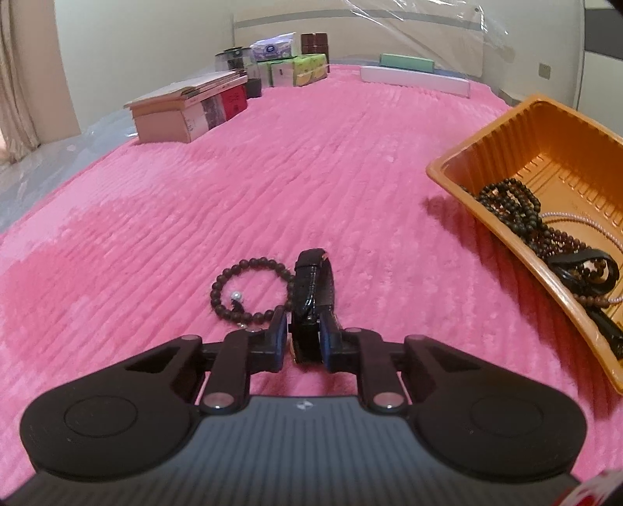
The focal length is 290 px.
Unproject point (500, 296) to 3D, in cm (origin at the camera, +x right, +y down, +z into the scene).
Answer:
(14.5, 3.7, 17.8)

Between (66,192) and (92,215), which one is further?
(66,192)

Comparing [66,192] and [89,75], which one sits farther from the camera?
[89,75]

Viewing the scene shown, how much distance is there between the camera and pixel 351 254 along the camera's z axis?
22.5 centimetres

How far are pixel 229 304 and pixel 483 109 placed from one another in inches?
29.74

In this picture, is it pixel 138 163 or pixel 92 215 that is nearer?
pixel 92 215

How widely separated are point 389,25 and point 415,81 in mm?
883

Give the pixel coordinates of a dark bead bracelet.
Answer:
[249, 265]

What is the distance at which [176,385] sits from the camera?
0.066m

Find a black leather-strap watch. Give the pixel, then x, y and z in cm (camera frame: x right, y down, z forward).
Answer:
(312, 296), at (0.4, 2.5, 14.5)

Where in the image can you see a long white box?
[413, 78]

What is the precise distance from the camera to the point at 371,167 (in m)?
0.338

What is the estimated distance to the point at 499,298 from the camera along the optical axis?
177mm

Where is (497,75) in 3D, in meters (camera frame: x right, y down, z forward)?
(1.111, -0.983, 1.177)

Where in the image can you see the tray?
(487,156)

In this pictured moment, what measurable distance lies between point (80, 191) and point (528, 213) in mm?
615

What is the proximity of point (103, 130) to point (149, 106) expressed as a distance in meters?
0.474

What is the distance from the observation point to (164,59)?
3.694 ft

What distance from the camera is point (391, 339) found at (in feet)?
0.544

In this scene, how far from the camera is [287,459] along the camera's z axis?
0.142 feet

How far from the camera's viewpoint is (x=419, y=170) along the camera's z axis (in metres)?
0.327
